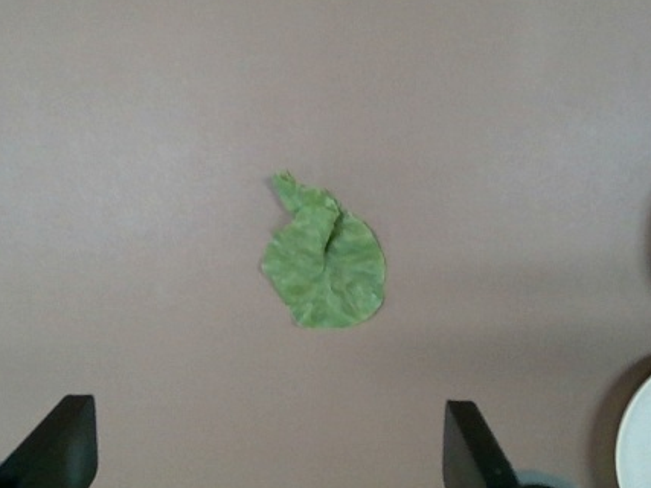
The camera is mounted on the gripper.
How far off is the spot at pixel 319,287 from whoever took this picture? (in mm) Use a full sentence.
In this image, the depth of the spot at pixel 319,287 is roughly 540 mm.
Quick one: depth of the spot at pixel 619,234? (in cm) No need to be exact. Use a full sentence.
The z-distance from the camera to the spot at pixel 619,234 is 55 cm.
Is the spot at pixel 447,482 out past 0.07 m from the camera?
Yes
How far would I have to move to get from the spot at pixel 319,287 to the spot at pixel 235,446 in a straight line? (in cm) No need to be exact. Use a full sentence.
A string stretched from the spot at pixel 319,287 to the spot at pixel 235,446 would measure 17 cm.
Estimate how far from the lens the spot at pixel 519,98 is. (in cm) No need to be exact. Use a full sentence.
The distance between the lens and the spot at pixel 519,98 is 54 cm.
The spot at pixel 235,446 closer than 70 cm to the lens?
Yes
